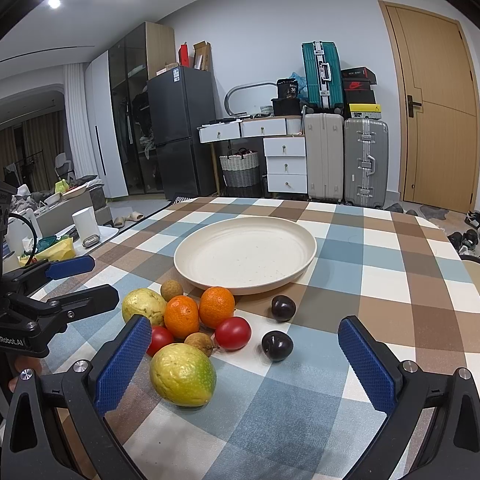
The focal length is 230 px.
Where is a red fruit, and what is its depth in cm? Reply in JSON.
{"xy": [233, 332], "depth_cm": 19.6}
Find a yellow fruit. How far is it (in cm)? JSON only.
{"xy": [182, 374], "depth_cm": 13.7}
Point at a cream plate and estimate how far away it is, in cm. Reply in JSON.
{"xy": [247, 255], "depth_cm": 35.3}
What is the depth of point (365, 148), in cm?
145.6
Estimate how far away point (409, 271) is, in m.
0.27
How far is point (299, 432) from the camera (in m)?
0.12
